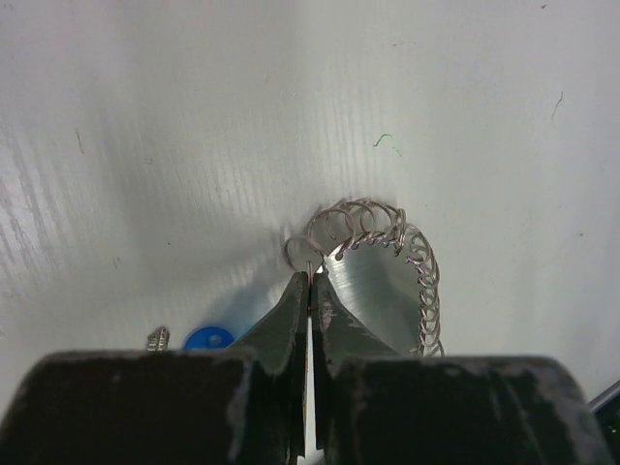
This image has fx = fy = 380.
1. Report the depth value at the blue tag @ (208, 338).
The estimated depth of the blue tag @ (208, 338) from the camera is 16.0 centimetres.
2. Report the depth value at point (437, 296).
The estimated depth of point (437, 296) from the camera is 22.5 centimetres.
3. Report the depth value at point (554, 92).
The estimated depth of point (554, 92) from the camera is 22.7 centimetres.
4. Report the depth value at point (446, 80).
The estimated depth of point (446, 80) from the camera is 18.5 centimetres.
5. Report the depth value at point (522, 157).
The estimated depth of point (522, 157) from the camera is 22.9 centimetres.
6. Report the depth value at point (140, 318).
The estimated depth of point (140, 318) from the camera is 14.7 centimetres.
